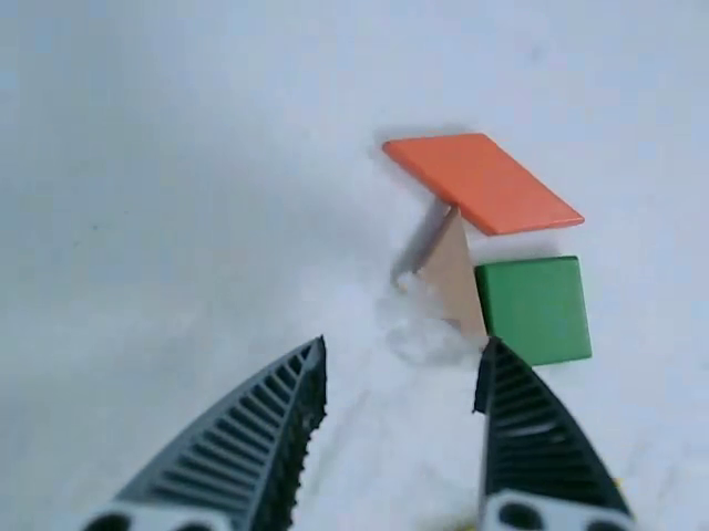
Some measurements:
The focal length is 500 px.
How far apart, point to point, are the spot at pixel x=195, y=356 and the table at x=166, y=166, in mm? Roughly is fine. 62
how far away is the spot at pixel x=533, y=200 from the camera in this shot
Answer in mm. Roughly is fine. 190
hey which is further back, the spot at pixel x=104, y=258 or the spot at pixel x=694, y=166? spot at pixel x=694, y=166
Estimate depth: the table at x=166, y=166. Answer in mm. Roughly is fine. 165
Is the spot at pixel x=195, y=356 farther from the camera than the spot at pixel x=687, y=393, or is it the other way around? spot at pixel x=687, y=393
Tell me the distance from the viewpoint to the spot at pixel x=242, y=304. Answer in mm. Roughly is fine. 164
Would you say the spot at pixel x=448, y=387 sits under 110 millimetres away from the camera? Nope.
